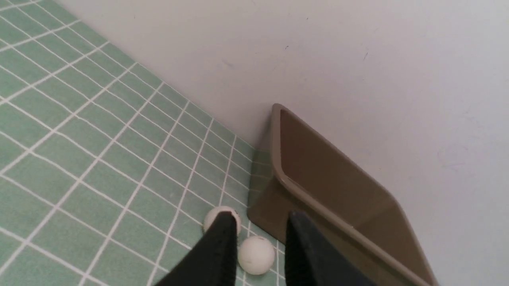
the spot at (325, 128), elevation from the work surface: 10.6 cm
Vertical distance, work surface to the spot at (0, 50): 0.0 cm
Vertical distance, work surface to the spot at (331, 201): 1.8 cm
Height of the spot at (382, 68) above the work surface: 23.4 cm
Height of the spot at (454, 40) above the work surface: 32.7 cm
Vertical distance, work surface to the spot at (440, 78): 28.0 cm
